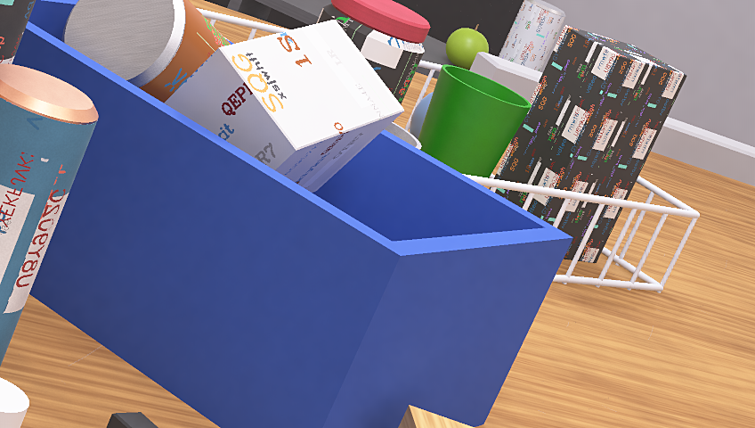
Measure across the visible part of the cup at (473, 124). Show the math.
Actual span ~ 6.9 cm
Opposite edges: (430, 101), (508, 143)
Span in the image = sqrt((508 - 430)**2 + (143 - 101)**2) = 89 px
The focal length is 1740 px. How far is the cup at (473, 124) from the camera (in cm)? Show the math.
Distance = focal length * actual span / span in the image = 1740 * 6.9 / 89 = 134.9 cm
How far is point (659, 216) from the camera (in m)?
1.758
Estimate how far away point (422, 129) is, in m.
1.356
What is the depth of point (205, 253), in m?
0.836
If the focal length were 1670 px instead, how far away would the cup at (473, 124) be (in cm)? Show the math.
Distance = focal length * actual span / span in the image = 1670 * 6.9 / 89 = 129.5 cm
